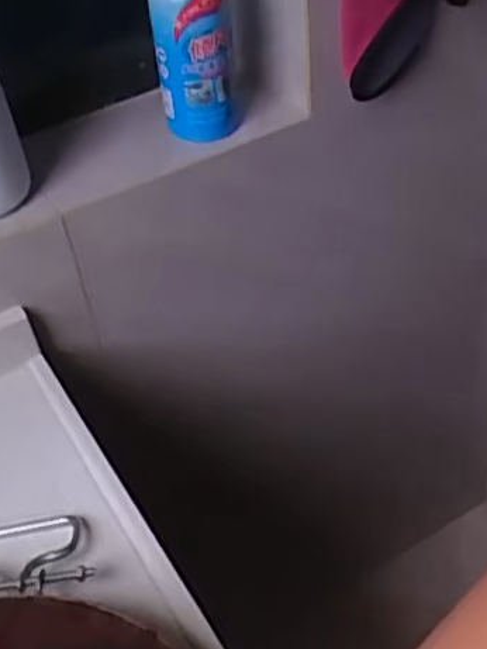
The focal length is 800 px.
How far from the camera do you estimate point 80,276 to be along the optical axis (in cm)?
70.1

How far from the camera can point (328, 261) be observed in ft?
2.952

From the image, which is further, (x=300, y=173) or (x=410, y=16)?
(x=300, y=173)

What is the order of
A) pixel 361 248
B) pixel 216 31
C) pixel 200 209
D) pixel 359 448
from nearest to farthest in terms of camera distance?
pixel 216 31, pixel 200 209, pixel 361 248, pixel 359 448

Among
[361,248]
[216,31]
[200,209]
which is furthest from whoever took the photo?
[361,248]

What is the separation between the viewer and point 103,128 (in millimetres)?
777

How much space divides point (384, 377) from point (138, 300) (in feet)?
1.583

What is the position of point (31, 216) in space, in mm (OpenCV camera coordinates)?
(-171, -88, 645)

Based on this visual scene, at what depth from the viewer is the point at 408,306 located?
1.047 m

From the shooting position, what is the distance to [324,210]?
2.666 ft

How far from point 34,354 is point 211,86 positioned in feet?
0.895

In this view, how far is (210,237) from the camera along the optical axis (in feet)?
2.479

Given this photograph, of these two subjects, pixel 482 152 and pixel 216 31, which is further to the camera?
pixel 482 152

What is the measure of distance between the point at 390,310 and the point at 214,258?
13.36 inches

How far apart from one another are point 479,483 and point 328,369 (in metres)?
0.448

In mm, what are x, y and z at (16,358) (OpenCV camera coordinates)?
(-192, 28, 679)

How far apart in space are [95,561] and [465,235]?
63.5 centimetres

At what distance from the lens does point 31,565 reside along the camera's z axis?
531mm

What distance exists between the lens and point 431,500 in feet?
4.333

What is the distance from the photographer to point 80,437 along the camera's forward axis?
632 millimetres

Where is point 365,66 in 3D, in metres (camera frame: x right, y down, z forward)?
(0.105, -0.223, 0.684)

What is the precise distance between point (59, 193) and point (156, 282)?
0.502 feet

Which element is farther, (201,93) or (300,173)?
(300,173)
